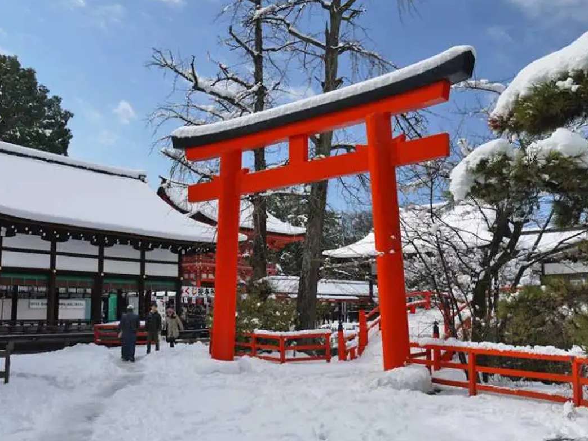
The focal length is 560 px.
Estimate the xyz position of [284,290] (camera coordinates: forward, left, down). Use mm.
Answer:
(26399, 445, 3296)

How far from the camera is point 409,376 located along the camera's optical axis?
8.95m

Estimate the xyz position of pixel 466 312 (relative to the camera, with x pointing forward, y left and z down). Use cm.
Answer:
(1741, -537, 285)

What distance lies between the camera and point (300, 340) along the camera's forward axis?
613 inches

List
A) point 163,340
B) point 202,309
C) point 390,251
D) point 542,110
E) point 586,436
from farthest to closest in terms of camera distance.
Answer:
1. point 202,309
2. point 163,340
3. point 390,251
4. point 586,436
5. point 542,110

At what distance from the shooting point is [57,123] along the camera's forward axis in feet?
132

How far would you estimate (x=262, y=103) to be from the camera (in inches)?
696

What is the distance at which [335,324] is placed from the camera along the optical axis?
968 inches

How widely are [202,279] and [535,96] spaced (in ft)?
82.1

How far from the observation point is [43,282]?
19.2 metres

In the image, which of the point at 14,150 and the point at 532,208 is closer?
the point at 532,208

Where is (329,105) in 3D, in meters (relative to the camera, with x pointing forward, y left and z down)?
(10.71, -0.68, -2.19)

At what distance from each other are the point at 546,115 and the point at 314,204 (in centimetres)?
1045

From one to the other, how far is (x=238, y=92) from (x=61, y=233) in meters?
7.75

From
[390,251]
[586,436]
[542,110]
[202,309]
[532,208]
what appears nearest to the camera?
[542,110]

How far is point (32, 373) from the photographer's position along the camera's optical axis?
11.8m

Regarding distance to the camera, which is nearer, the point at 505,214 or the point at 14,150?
the point at 505,214

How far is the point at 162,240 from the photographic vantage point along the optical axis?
20.8 meters

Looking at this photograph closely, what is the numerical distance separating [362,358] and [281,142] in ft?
19.8

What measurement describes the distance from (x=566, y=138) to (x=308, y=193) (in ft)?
37.6

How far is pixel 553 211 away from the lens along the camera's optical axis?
5.72 meters

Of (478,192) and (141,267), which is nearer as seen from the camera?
(478,192)

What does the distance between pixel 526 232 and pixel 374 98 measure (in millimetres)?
5240
